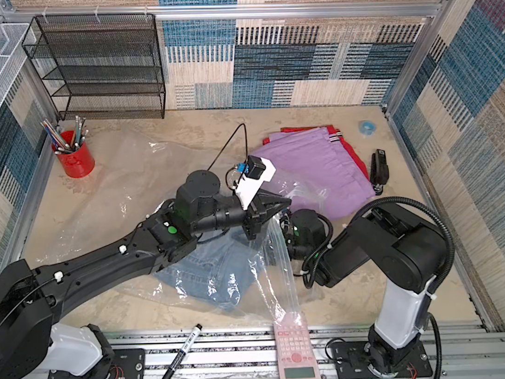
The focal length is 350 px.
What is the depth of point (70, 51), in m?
1.072
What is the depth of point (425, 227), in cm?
53.6
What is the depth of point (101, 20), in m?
0.950
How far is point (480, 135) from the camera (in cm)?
85.6
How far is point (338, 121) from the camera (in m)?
1.213
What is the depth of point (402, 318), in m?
0.586
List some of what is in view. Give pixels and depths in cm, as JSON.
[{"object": "red folded trousers", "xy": [333, 132], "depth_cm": 111.2}, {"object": "small black device", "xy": [378, 176], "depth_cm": 100.1}, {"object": "red pen cup", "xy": [77, 162], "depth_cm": 101.5}, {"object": "pink calculator", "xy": [299, 367], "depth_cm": 73.8}, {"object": "black wire mesh shelf", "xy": [97, 66], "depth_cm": 111.8}]
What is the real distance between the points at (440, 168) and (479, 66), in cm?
30.4
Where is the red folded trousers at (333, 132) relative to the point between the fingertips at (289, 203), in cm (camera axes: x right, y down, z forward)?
23.6, -15.4, 43.4
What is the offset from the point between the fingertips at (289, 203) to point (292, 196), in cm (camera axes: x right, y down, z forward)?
0.4, -1.3, -0.1
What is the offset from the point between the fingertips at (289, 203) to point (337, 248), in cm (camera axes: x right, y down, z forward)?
8.8, 8.4, -1.2
